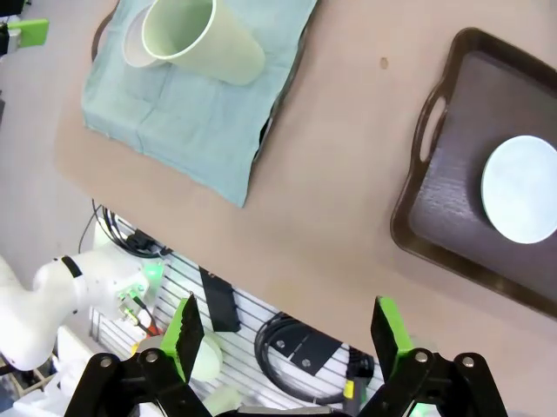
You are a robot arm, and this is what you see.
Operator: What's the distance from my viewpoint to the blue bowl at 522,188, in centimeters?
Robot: The blue bowl at 522,188 sits about 26.1 cm away.
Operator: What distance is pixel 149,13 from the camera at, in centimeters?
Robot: I'd estimate 25.2 cm.
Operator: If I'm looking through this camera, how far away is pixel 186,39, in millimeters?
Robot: I'd say 292 mm.
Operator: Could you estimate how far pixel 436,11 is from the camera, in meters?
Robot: Estimated at 0.306 m.
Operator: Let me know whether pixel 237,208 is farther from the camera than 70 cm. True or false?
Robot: false
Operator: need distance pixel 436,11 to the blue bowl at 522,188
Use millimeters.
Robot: Close to 240 mm.
